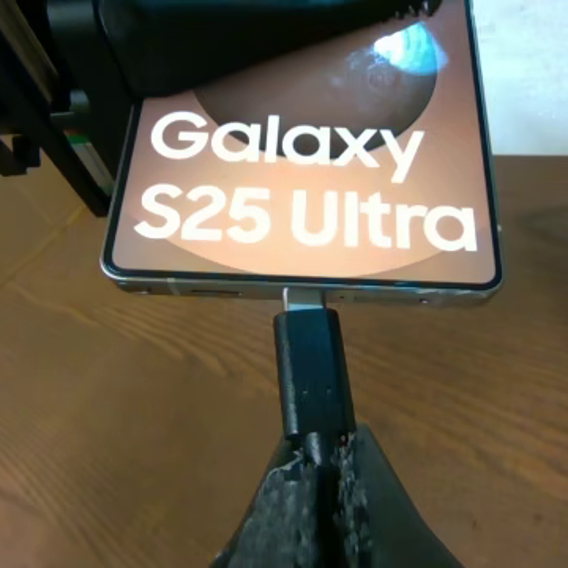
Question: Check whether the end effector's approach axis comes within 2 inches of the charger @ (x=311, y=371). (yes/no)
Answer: Yes.

